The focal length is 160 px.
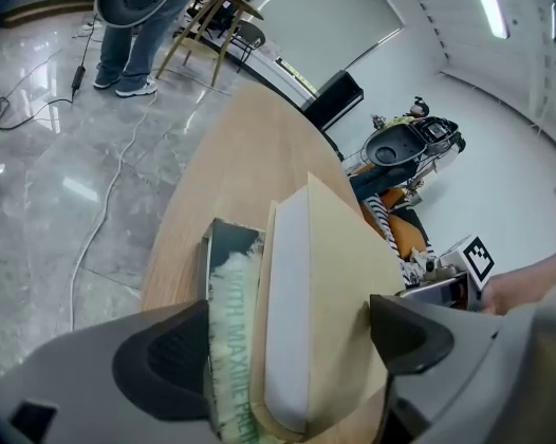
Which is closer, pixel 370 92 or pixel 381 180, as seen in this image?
pixel 381 180

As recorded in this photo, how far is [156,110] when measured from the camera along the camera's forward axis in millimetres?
661

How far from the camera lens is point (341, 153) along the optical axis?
9.525 ft

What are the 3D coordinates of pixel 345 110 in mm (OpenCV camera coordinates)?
(1090, -1863, 2187)

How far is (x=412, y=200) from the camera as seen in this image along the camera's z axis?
1.495 metres

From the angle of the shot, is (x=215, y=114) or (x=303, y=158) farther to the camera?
(x=215, y=114)

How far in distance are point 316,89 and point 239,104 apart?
9.964 feet

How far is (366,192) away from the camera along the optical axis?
1.287m

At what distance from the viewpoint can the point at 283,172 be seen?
28.4 centimetres

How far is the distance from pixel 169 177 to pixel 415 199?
7.301 feet

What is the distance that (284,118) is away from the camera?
0.433m

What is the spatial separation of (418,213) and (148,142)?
2.366 metres

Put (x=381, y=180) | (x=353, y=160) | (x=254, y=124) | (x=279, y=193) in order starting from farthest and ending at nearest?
(x=353, y=160) → (x=381, y=180) → (x=254, y=124) → (x=279, y=193)

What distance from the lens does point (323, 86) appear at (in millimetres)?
2032

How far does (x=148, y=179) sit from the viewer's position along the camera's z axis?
1.733ft

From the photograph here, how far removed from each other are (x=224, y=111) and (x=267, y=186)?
17.4 centimetres

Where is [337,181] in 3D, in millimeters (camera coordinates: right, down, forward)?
(188, -130, 475)

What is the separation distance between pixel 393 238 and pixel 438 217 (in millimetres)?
837

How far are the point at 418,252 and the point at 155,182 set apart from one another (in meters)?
1.711

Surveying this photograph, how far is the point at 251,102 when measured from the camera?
344 mm

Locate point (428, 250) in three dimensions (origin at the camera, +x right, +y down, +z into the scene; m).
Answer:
(1.448, 0.280, 1.162)

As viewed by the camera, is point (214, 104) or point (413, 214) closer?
point (214, 104)

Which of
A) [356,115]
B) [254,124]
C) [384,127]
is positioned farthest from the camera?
[356,115]
